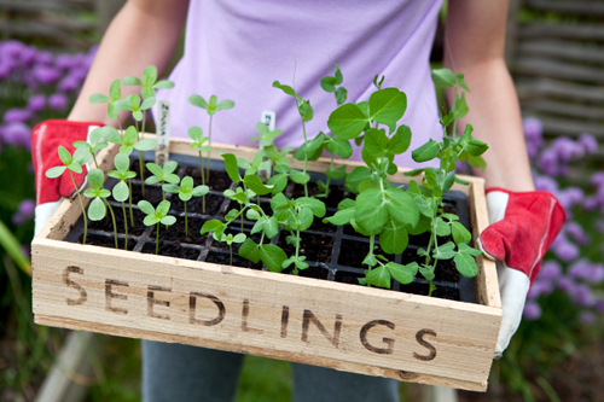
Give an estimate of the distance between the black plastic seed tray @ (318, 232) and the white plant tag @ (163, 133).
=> 20 centimetres
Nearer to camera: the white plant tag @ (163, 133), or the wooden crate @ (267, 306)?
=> The wooden crate
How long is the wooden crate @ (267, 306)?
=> 41 centimetres
